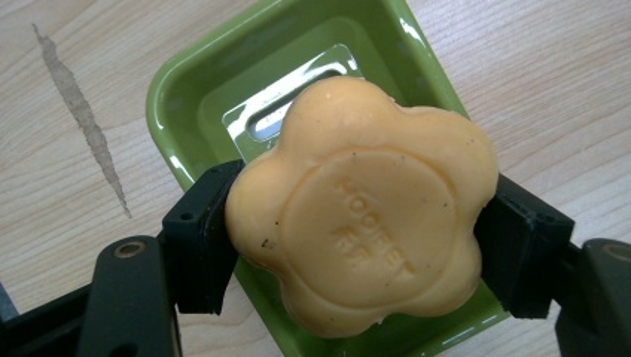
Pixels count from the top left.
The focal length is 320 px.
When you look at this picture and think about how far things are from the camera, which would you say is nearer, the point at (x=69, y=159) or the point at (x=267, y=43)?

the point at (x=267, y=43)

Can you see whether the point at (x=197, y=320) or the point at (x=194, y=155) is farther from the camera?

the point at (x=197, y=320)

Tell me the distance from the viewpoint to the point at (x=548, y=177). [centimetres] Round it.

13 centimetres

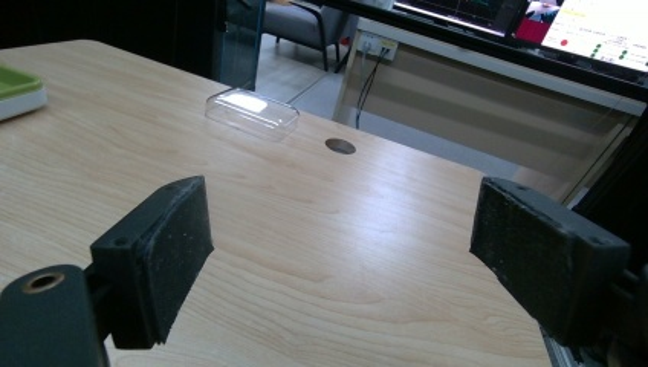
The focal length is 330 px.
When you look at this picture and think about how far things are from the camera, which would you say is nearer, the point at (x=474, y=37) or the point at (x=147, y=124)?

the point at (x=147, y=124)

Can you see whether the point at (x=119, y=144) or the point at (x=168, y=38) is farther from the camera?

the point at (x=168, y=38)

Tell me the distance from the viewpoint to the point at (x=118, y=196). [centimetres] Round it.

32 centimetres

